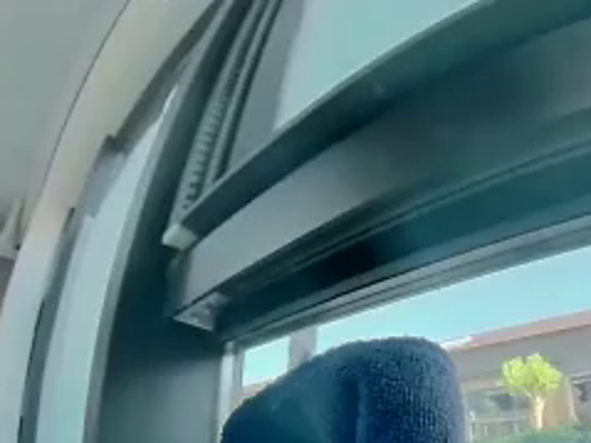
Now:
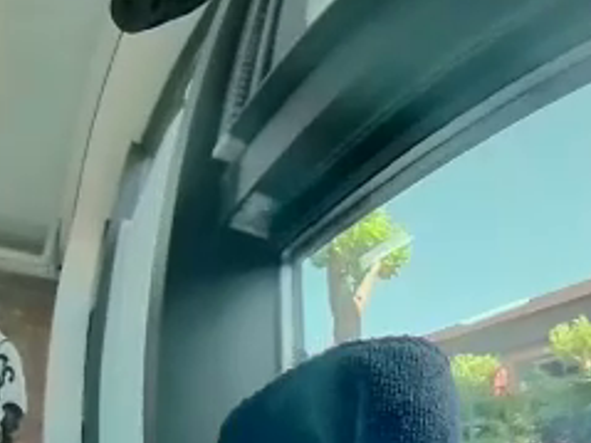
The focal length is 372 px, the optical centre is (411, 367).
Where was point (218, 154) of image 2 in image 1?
[168, 241]
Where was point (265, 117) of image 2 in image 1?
[220, 217]
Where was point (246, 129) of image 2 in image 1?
[199, 224]
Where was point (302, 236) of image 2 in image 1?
[249, 334]
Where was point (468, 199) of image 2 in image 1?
hidden
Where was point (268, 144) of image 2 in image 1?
[218, 252]
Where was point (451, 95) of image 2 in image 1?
[402, 248]
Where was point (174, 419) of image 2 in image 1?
out of view
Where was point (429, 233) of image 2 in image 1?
hidden
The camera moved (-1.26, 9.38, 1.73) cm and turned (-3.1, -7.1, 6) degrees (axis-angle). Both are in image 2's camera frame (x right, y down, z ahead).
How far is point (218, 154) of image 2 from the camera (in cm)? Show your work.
Match in image 1: (168, 241)
Lens distortion: too large to triangulate
Depth by eye ≈ 32.5 cm
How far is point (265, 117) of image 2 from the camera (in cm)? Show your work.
Match in image 1: (220, 217)
Lens distortion: too large to triangulate
Depth by eye ≈ 28.8 cm
